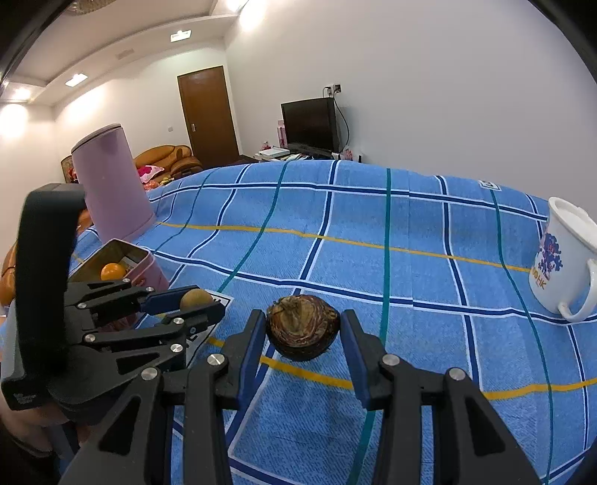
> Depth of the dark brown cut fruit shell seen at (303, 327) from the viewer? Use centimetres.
About 11.2cm from the camera.
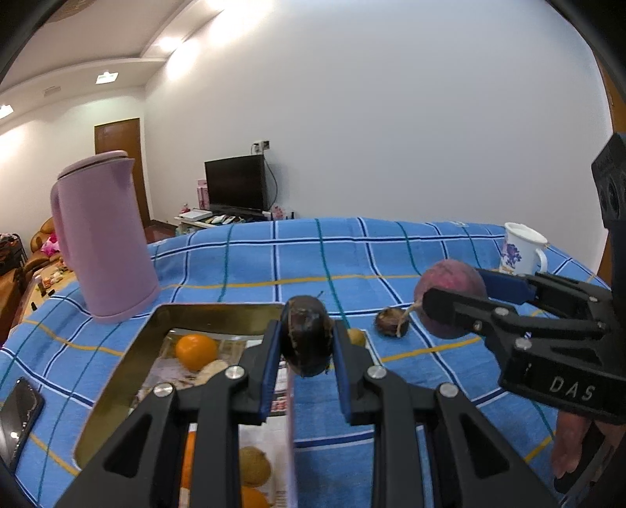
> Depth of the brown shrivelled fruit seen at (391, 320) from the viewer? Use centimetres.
About 23.8cm from the camera.
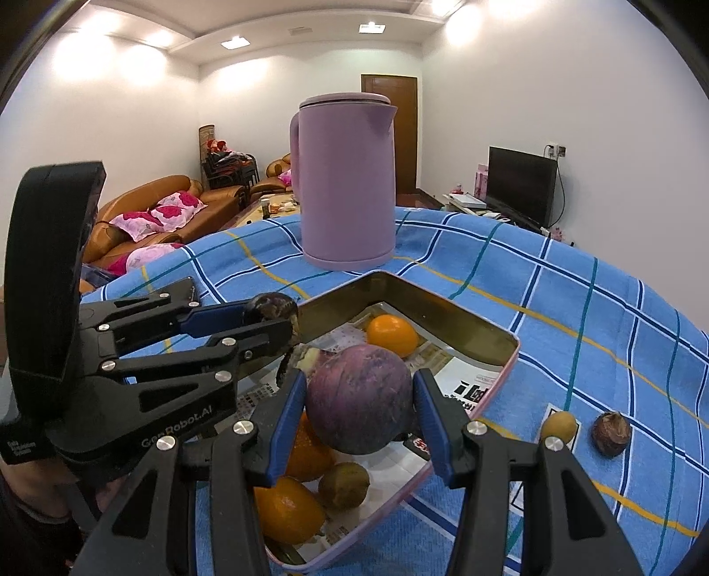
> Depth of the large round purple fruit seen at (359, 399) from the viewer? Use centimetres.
About 9.9cm from the camera.
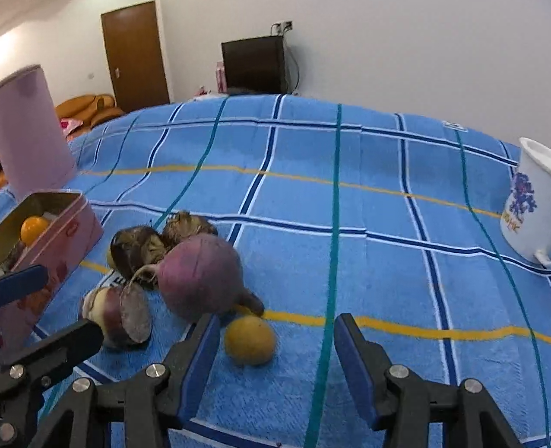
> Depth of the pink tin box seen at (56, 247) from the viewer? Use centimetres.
About 16.9cm from the camera.
